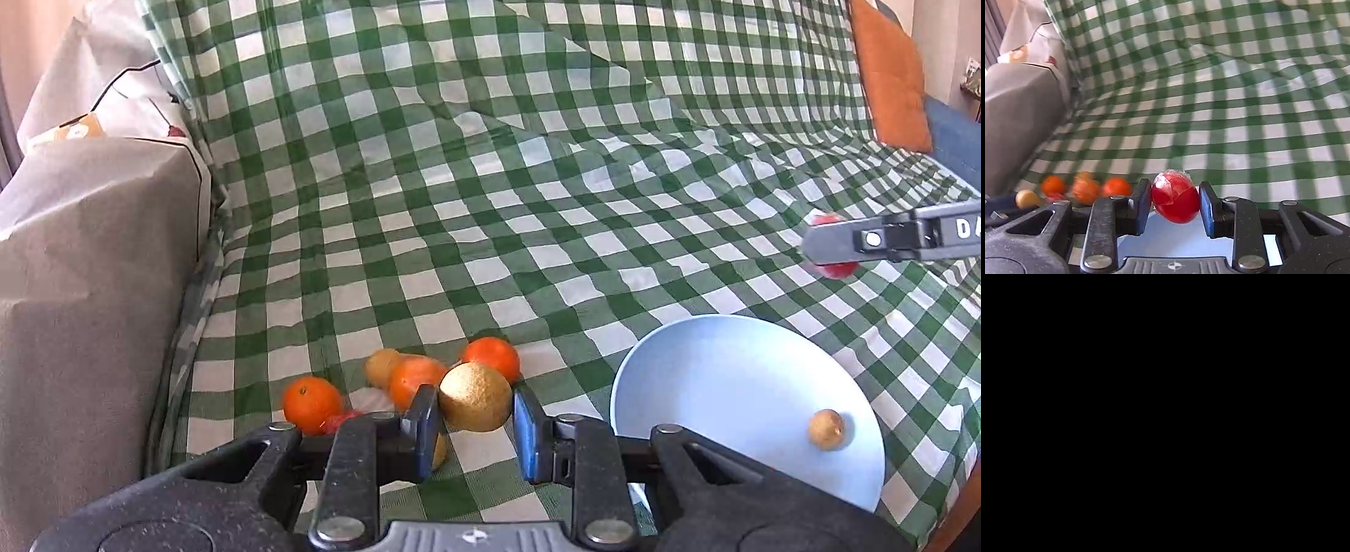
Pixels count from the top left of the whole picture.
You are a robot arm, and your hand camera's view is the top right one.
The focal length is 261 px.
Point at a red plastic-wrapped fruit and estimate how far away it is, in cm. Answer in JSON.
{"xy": [1176, 201], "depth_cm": 12.5}
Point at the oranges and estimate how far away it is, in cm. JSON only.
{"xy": [1086, 189], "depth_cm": 34.2}
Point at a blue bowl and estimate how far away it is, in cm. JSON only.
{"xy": [1178, 243], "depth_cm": 27.2}
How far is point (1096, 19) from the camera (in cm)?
59.2
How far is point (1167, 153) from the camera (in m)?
0.41
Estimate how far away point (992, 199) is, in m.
0.21
